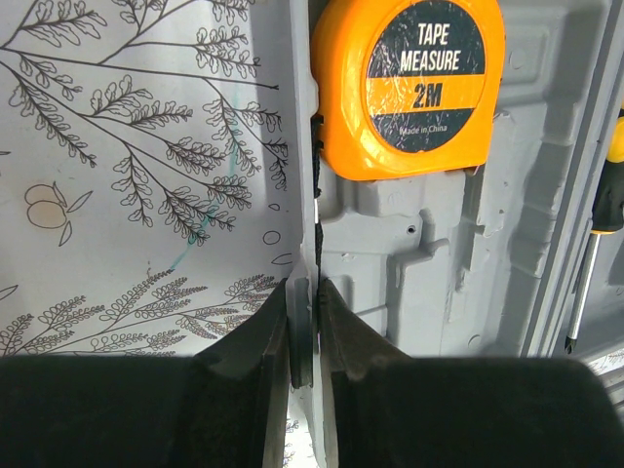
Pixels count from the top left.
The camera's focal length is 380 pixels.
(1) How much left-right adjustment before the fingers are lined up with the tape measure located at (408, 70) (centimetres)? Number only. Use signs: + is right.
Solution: 2.9
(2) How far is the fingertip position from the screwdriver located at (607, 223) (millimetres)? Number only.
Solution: 142
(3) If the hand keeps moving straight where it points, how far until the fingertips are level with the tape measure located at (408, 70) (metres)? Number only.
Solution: 0.019
